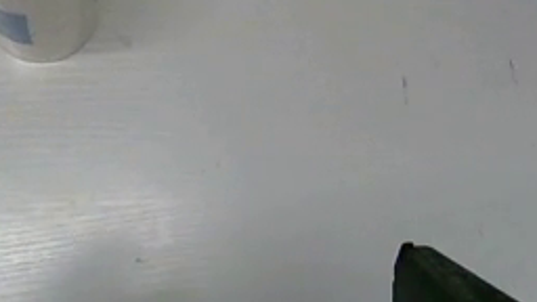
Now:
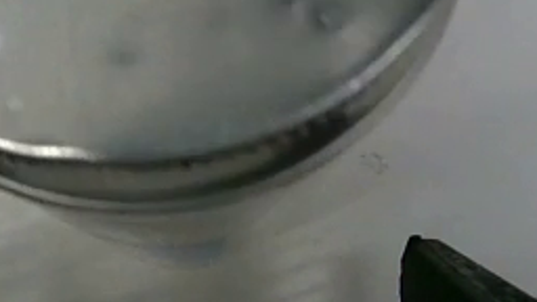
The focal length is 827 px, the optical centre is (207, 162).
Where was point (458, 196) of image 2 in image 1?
[158, 66]
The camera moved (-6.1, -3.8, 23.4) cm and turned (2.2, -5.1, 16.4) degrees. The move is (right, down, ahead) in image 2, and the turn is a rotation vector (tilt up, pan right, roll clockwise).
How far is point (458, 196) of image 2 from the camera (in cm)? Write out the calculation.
Match in image 1: (158, 66)
Lens distortion: small
Without the rotation = (158, 66) rotated by (-2.2, 5.1, -16.4) degrees = (210, 105)
Parallax in x = 210 - 458 = -248 px
Pixels from centre = 210 - 207 = 3 px
Depth = (focal length * move right - pixels from centre * move ahead) / parallax = (827 * (-6.1) - 3 * 23.4) / (-248) = (-5044.7 - 70.2) / (-248) = -5114.9 / (-248) = 20.6 cm
